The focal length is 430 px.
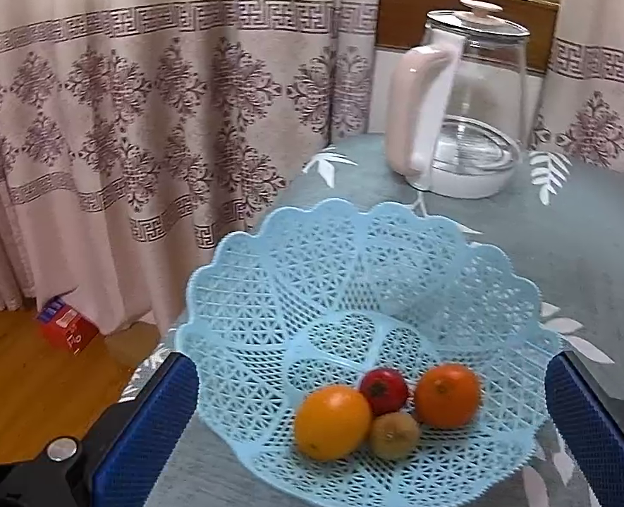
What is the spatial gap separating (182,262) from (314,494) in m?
0.80

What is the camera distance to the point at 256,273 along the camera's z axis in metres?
0.29

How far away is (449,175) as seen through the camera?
1.457 ft

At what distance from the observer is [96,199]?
0.93 meters

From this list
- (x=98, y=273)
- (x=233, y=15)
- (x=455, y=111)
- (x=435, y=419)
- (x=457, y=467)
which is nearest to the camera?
(x=457, y=467)

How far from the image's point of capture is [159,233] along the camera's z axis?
84.6cm

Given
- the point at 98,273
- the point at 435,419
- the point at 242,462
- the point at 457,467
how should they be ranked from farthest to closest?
the point at 98,273
the point at 435,419
the point at 457,467
the point at 242,462

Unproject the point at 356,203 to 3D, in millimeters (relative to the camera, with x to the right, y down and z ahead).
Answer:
(43, -49, 425)

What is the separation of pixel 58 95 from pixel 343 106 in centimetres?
71.7

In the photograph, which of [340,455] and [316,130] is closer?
[340,455]

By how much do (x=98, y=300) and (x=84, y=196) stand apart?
1.165ft

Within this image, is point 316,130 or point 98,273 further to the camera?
point 98,273

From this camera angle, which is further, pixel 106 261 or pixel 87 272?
pixel 87 272

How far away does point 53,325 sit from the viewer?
1.15 m

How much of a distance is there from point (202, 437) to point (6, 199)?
1.23 meters

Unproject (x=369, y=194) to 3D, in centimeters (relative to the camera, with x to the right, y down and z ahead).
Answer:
(5.9, -6.0, 44.3)

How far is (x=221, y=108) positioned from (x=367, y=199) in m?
0.41

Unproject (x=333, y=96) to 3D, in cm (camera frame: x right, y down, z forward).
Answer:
(3.0, -25.1, 66.7)

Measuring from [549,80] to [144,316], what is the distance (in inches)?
44.53

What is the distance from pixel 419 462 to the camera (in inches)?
8.32

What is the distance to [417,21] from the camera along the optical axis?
22.63 inches

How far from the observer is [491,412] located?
0.742 ft

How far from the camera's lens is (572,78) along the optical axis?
18.87 inches
